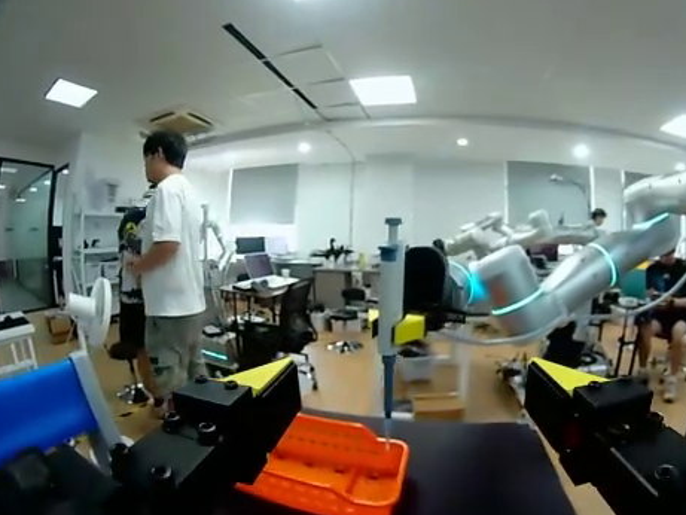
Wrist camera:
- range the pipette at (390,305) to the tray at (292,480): 0.27 m
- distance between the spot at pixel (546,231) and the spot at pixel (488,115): 2.54 m
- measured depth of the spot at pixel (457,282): 0.50 m
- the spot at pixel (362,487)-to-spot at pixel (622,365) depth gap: 1.42 m
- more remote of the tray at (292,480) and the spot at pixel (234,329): the spot at pixel (234,329)
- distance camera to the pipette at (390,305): 0.32 m
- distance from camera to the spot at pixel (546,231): 1.33 m
